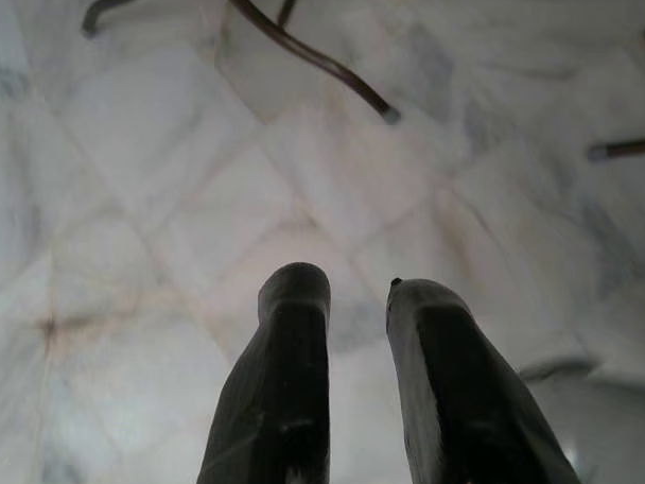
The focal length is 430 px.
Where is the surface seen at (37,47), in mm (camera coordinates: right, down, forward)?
(-567, -388, 848)

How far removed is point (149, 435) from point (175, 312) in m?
0.193

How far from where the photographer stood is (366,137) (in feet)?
2.358

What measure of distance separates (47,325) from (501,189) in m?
0.792

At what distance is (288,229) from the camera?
0.699 meters

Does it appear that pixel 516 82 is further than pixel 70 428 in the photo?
Yes

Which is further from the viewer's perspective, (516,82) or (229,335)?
(516,82)

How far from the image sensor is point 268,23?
62.6cm

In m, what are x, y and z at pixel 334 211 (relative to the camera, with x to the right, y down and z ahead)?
(0.019, -0.048, 0.693)

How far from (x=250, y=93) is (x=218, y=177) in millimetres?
167

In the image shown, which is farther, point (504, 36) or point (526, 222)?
point (504, 36)

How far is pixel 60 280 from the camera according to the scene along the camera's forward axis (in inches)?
29.12

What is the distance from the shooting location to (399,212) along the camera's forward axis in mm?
680

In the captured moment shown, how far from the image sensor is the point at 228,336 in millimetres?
679

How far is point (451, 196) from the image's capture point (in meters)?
0.685

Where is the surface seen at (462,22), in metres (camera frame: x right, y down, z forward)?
(0.259, -0.408, 0.800)

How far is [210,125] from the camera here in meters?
0.774

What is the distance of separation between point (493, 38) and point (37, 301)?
945 mm

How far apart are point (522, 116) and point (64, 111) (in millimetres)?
853

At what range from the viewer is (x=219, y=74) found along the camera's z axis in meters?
0.795

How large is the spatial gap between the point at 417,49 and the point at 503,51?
163mm
